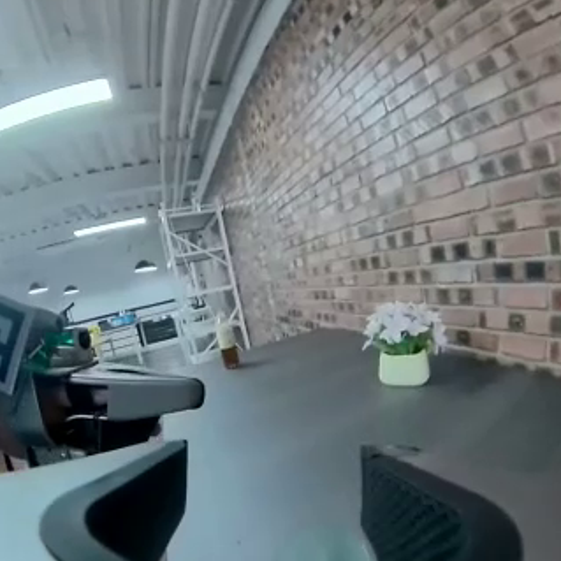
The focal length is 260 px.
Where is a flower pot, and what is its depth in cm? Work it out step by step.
Position in the image: (408, 370)
Endpoints: (378, 368), (428, 368)
Span in the image = 428 - 378 = 50 px
Physical span: about 11.7 cm
Distance = focal length * physical span / span in the image = 260 * 11.7 / 50 = 60.8 cm
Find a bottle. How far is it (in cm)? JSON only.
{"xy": [225, 336], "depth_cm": 95.1}
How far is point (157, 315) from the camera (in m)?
4.37
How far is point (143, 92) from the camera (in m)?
1.74
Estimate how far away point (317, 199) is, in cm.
111.8
